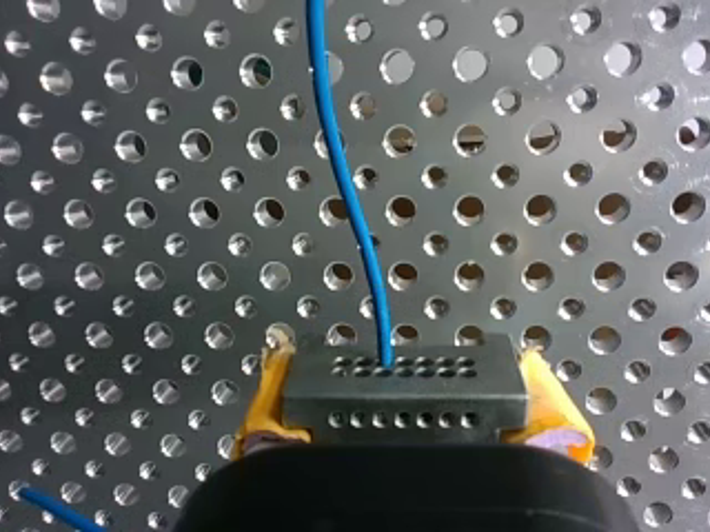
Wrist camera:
(1) Can you tell how far the spot at (540, 32) is from the camera?
A. 49.0 centimeters
B. 29.6 centimeters
C. 17.8 centimeters
D. 81.2 centimeters
Solution: C. 17.8 centimeters
(2) Can you tell how far the spot at (398, 400) is from the camera?
A. 11.5 centimeters
B. 7.6 centimeters
Solution: A. 11.5 centimeters
(3) Can you tell how far the spot at (593, 127) is from the camera?
A. 6.3 centimeters
B. 10.7 centimeters
C. 18.2 centimeters
Solution: C. 18.2 centimeters
(4) Can you tell how far the spot at (376, 167) is from the camera?
A. 19.5 centimeters
B. 11.5 centimeters
Solution: A. 19.5 centimeters
(5) Can you tell how far the spot at (1, 280) is from the camera?
A. 22.4 centimeters
B. 40.9 centimeters
Solution: A. 22.4 centimeters
(6) Can you tell how far the spot at (391, 49) is from the camera?
A. 33.5 centimeters
B. 18.6 centimeters
Solution: B. 18.6 centimeters
